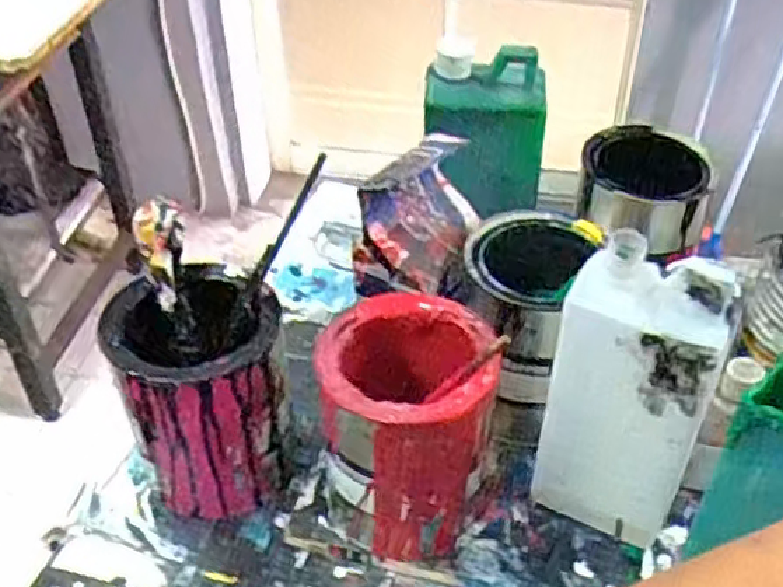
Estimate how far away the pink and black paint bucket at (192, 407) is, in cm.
59.3
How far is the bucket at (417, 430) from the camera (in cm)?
57.4
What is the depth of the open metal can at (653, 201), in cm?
74.0
